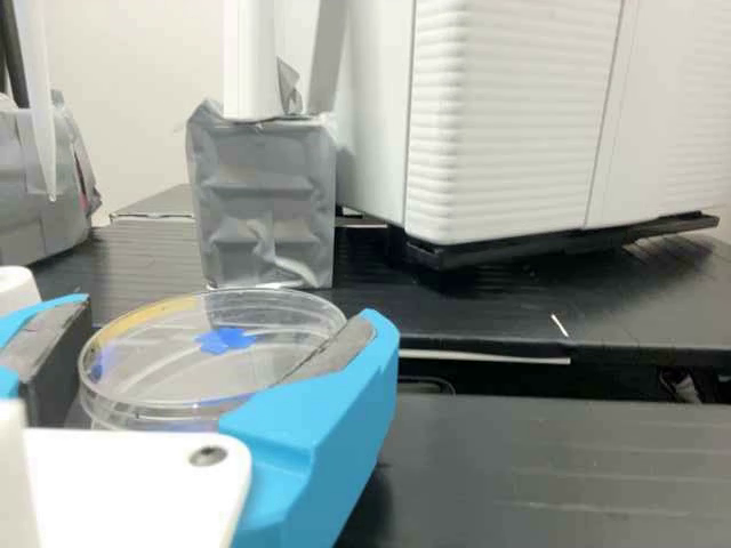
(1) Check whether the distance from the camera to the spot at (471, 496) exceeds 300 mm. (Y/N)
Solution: N
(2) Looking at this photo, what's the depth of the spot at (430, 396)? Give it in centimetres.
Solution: 21.2 cm
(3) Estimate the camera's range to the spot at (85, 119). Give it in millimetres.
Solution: 855 mm
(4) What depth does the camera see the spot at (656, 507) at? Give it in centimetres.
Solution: 15.8 cm
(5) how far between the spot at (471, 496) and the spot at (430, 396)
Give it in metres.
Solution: 0.055 m
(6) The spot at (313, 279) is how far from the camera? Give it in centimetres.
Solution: 34.5 cm
